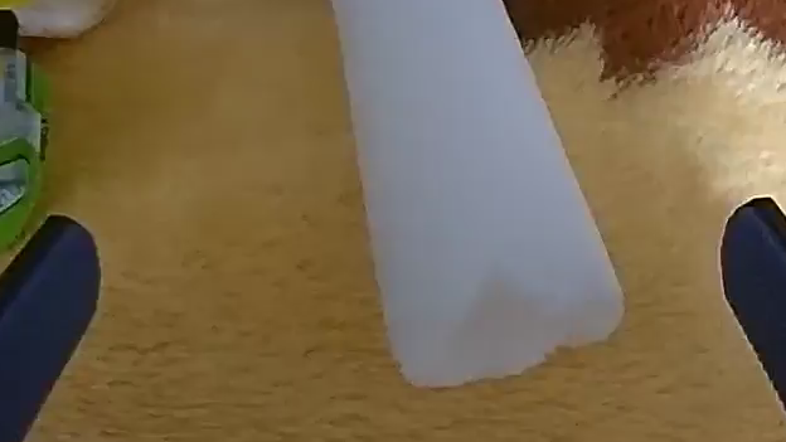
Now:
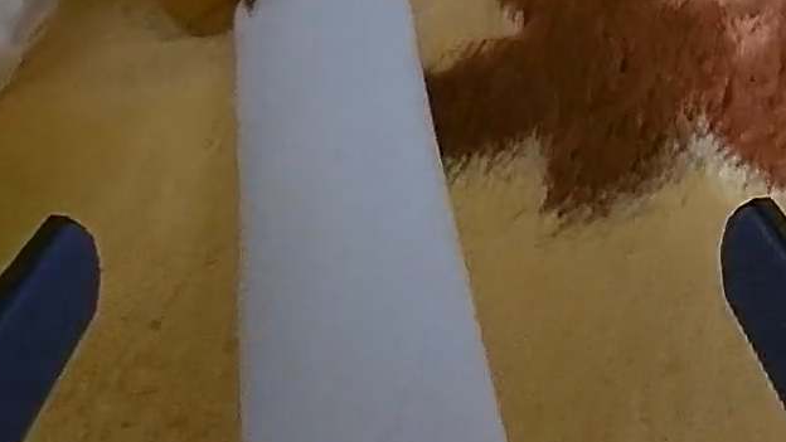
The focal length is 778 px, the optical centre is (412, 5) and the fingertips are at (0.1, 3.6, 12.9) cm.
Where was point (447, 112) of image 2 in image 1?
[515, 7]
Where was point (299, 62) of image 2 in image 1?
out of view
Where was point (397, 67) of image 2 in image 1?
out of view
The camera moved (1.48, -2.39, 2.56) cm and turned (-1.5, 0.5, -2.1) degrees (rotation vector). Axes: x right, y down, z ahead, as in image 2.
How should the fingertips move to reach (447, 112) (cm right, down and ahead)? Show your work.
In image 1: (515, 7)
Lens distortion: small
With the camera's turn undone = (515, 7) rotated by (1.5, -0.5, 2.1) degrees = (508, -10)
Shift in y = -10 − 112 = -122 px
Pixels from centre = -10 − 5 = -15 px
Depth = (focal length × move down − pixels from centre × move ahead) / shift = (778 × (-2.39) − (-15) × 2.56) / (-122) = (-1859.42 − (-38.4)) / (-122) = -1821.02 / (-122) = 14.9 cm
Right of the camera = (x − centre x) × depth / focal length = (447 − 412) × 14.9 / 778 = 0.7 cm
Down from the camera = (y − centre y) × depth / focal length = (112 − 5) × 14.9 / 778 = 2.0 cm
From the fingertips = (right, down, depth) − fingertips = (0.7, 2.0, 14.9) − (0.1, 3.6, 12.9) = (0.6, -1.6, 2.0) cm
Would the fingertips close on that exact spot? no
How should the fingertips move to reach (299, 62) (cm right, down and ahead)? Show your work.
In image 1: out of view, so can't triangulate
Depth by eye ≈ 14.1 cm
Right of the camera = (x − centre x) × depth / focal length = (299 − 412) × 14.1 / 778 = -2.0 cm
Down from the camera = (y − centre y) × depth / focal length = (62 − 5) × 14.1 / 778 = 1.0 cm
From the fingertips = (right, down, depth) − fingertips = (-2.0, 1.0, 14.1) − (0.1, 3.6, 12.9) = (-2.1, -2.6, 1.2) cm
Would the fingertips close on that exact spot? no
